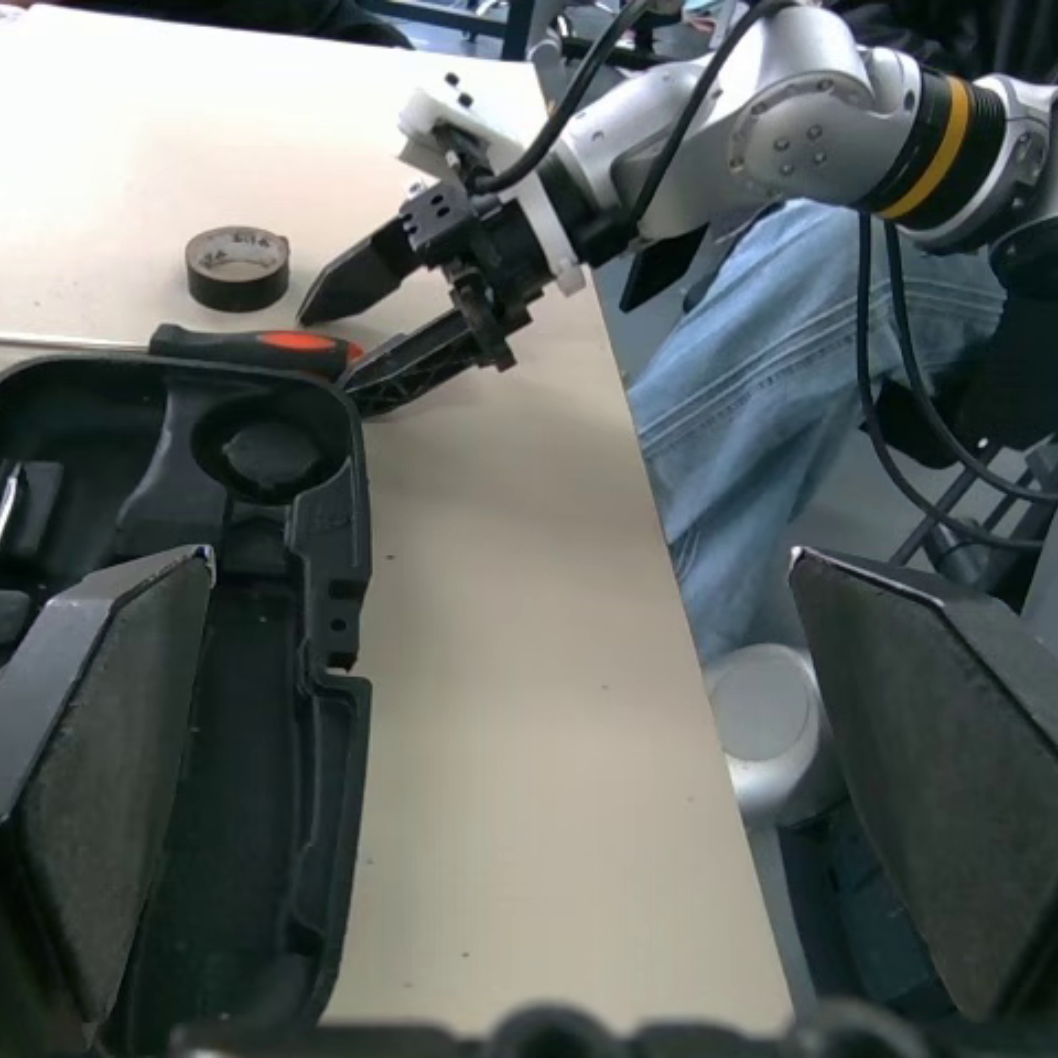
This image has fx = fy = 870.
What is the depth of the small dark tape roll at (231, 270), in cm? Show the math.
Physical span ≈ 4.8 cm
Edges: (188, 270), (289, 270)
Apparent span = 289 − 188 = 101 px
Distance from the camera = focal length × physical span / apparent span = 870 × 4.8 / 101 = 41.3 cm
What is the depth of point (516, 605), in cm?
31.1
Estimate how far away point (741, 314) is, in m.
0.936
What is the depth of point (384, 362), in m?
0.357
